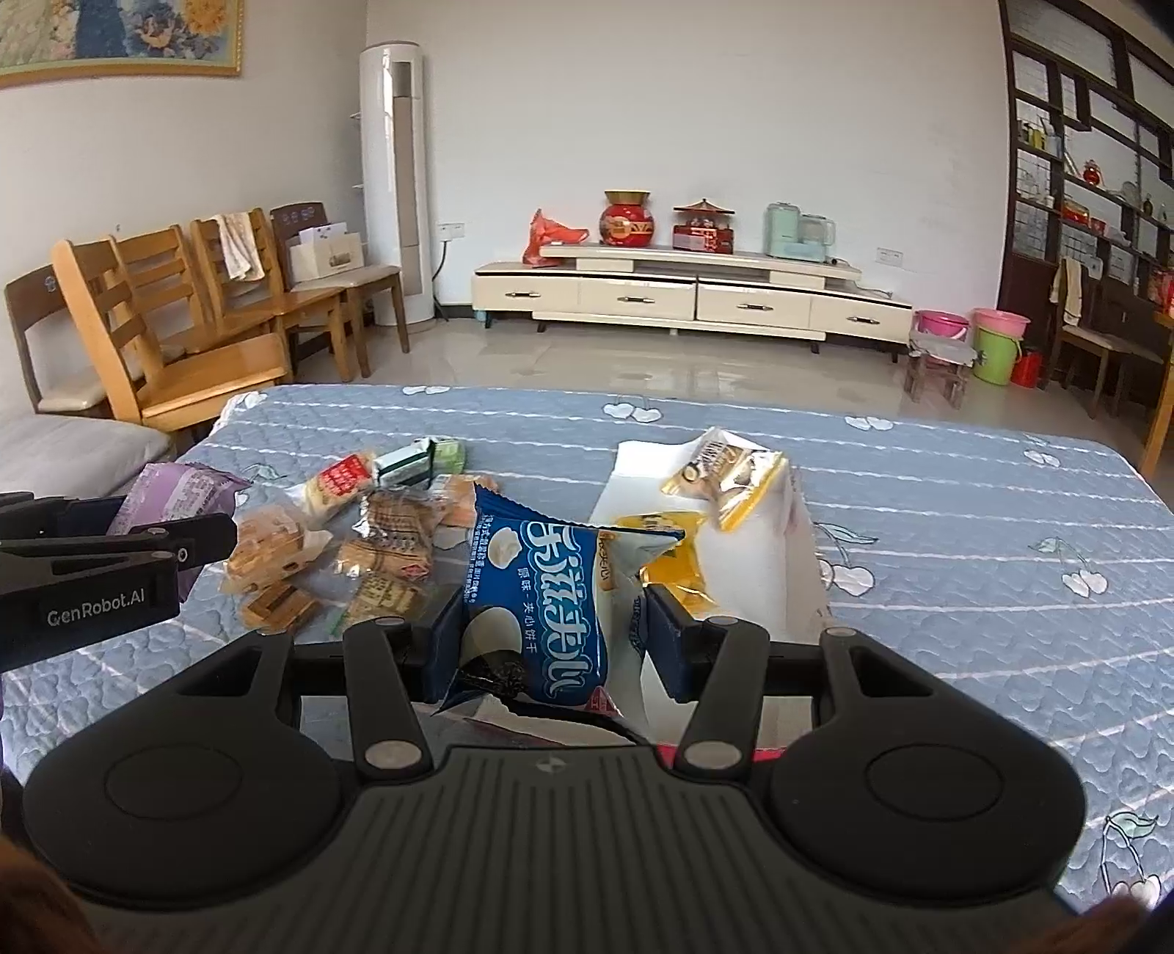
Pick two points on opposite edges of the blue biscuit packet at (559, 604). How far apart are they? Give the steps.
True size ≈ 4.3 cm
Edge pixels: (536, 703), (579, 524)
Apparent size = √((579 - 536)² + (703 - 524)²) = 184 px
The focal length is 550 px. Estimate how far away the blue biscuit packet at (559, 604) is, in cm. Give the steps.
Distance = focal length · true size / apparent size = 550 · 4.3 / 184 = 12.9 cm
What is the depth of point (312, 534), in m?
0.386
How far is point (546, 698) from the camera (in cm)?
11.6
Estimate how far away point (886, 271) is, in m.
2.176
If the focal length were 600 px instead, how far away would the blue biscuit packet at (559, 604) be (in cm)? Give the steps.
Distance = focal length · true size / apparent size = 600 · 4.3 / 184 = 14.0 cm
